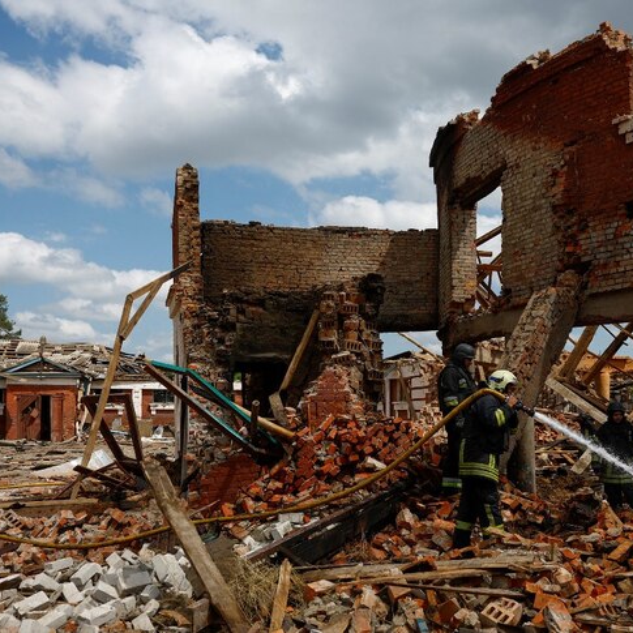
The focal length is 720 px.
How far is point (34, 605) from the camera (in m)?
5.566
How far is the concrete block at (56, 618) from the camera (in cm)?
537.5
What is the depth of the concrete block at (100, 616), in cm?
537.9
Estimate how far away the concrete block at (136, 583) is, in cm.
587.1
